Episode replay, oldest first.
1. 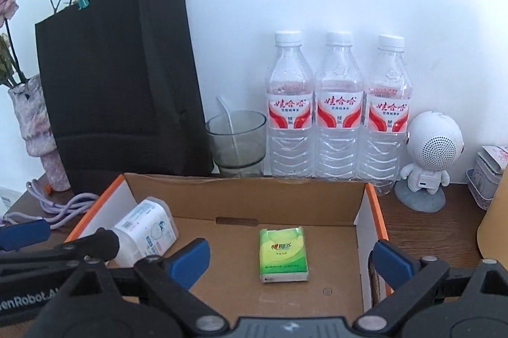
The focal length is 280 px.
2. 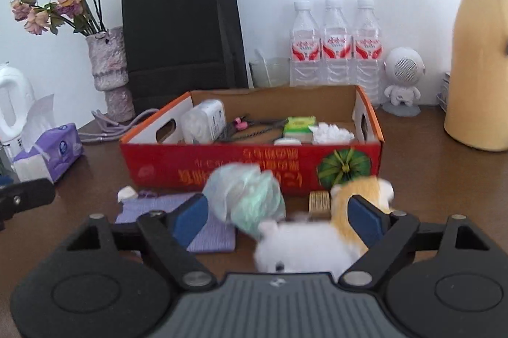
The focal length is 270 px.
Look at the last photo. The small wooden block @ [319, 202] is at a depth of 28.5 cm.
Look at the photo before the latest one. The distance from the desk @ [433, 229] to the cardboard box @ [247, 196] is 25.1 cm.
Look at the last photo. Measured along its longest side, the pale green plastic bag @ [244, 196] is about 8.3 cm.
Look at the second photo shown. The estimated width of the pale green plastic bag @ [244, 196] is 5.8 cm.
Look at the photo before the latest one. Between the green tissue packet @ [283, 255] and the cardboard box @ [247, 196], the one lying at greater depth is the cardboard box.
